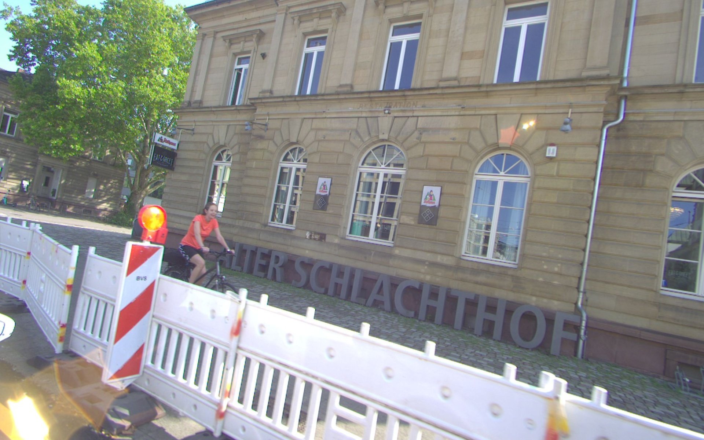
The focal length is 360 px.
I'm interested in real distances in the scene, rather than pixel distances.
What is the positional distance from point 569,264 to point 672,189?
258 centimetres

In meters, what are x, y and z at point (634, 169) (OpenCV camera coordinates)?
(6.15, -1.28, 7.93)

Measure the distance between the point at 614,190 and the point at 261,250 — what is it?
9.45 metres

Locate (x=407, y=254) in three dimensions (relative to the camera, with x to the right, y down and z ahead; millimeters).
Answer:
(1447, 628, 9664)

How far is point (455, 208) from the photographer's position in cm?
920

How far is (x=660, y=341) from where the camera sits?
7.28m

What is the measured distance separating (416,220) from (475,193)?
1.68m

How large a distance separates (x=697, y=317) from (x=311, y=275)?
8678 mm

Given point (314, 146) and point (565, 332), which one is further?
point (314, 146)

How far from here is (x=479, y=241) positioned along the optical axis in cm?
954

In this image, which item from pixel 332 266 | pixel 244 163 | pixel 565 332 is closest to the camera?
pixel 565 332

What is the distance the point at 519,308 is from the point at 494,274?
3.04 feet

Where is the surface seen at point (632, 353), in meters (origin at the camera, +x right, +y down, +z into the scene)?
(5.80, 2.46, 7.52)

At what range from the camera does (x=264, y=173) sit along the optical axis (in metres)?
12.5

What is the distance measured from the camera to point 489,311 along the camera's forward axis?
8.37 meters

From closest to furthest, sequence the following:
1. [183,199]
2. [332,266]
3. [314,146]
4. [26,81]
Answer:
1. [332,266]
2. [314,146]
3. [183,199]
4. [26,81]

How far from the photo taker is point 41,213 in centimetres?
2816

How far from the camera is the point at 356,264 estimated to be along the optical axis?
10.4 metres

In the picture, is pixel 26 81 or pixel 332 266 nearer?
pixel 332 266

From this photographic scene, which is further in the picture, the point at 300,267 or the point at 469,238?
the point at 300,267

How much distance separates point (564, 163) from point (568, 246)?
1817 millimetres

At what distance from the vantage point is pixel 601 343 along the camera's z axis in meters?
7.77

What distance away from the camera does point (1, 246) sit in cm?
507
